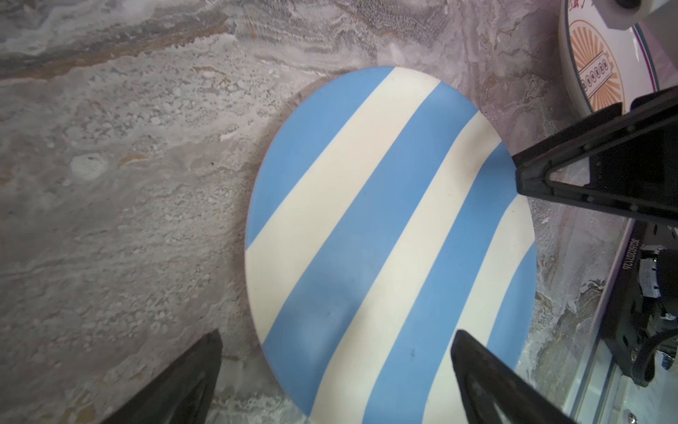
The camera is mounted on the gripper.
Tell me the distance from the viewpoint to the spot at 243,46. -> 5 inches.
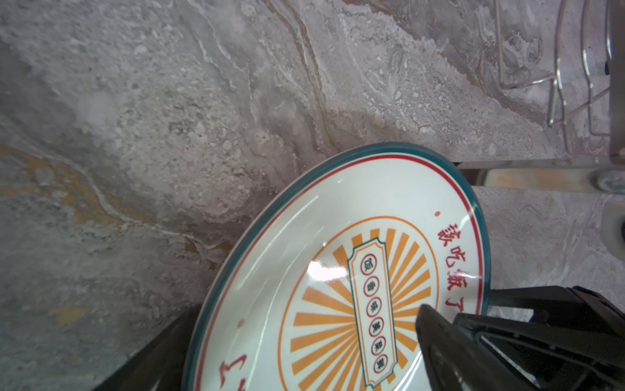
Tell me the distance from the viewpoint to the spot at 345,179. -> 4 inches.
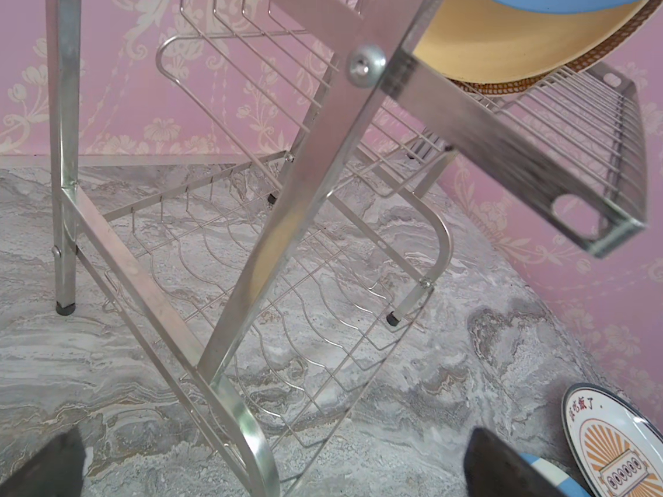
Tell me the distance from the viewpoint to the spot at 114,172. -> 18 inches.
